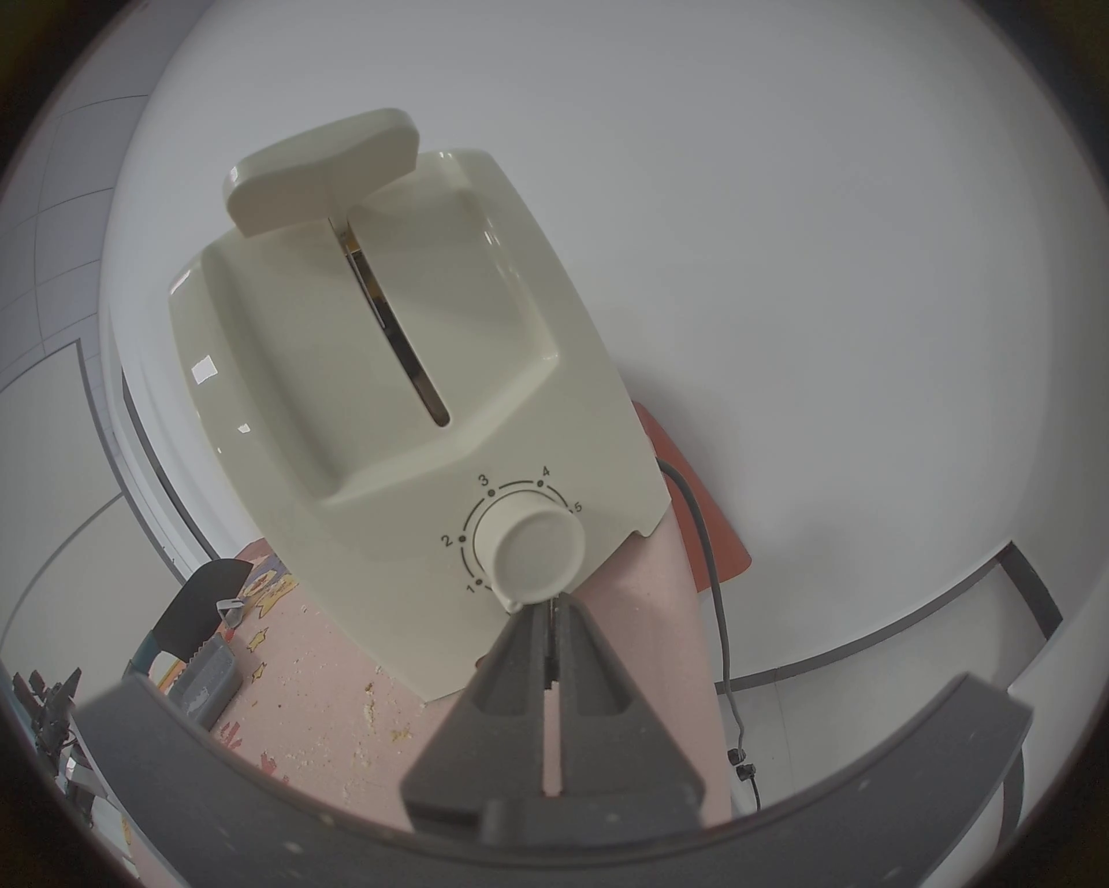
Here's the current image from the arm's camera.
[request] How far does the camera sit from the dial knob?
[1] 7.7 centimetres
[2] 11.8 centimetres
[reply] 1
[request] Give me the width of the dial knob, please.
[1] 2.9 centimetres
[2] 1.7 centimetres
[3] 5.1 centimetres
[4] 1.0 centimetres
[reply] 1
